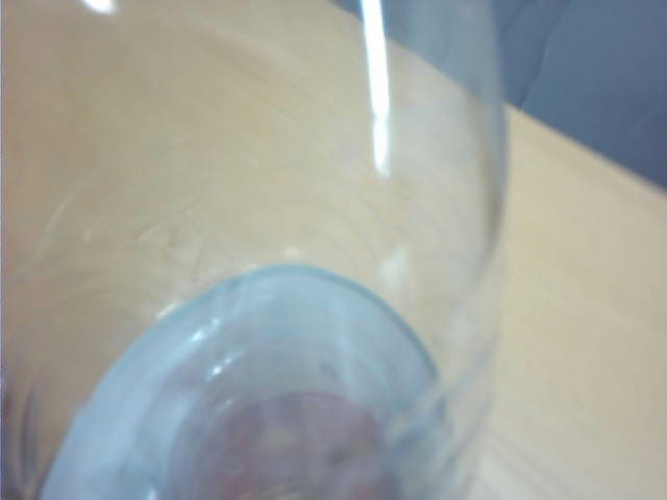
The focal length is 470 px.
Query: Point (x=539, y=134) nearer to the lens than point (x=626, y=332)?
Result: no
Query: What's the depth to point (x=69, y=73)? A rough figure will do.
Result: approximately 33 cm
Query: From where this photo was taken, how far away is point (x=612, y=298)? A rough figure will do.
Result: approximately 33 cm
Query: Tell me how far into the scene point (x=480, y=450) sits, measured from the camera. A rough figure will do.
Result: approximately 23 cm
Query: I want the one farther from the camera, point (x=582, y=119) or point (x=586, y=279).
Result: point (x=582, y=119)
